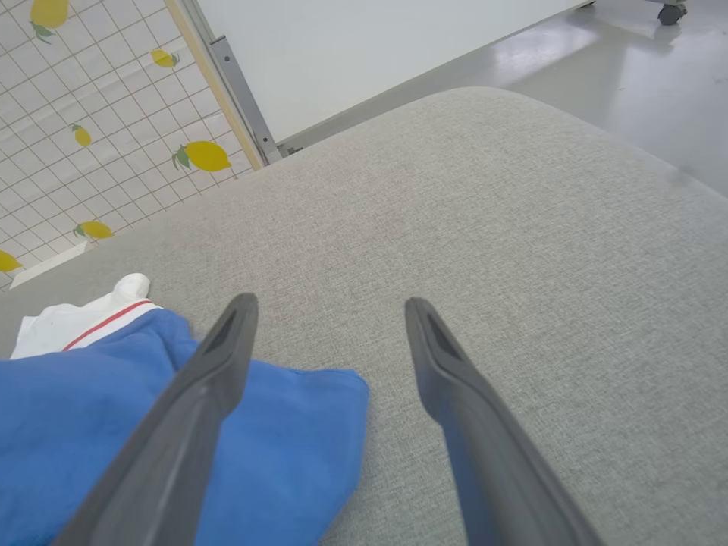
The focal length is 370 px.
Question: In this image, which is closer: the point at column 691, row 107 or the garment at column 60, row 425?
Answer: the garment at column 60, row 425

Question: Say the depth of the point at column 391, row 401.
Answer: 203 mm

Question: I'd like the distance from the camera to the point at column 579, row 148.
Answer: 314 mm

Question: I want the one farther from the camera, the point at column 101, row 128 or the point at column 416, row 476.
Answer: the point at column 101, row 128

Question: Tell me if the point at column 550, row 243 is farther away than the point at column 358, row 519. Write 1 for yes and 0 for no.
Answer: 1

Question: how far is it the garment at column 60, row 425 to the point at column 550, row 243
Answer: 301 mm

